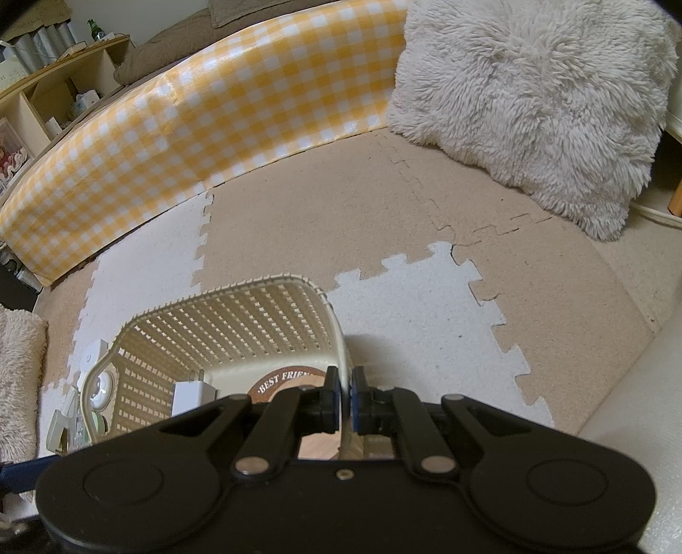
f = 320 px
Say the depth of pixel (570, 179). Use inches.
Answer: 9.4 in
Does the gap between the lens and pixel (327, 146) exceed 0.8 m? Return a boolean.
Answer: False
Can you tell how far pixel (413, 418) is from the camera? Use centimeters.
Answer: 7.5 cm
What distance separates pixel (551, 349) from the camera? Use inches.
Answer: 8.4 in
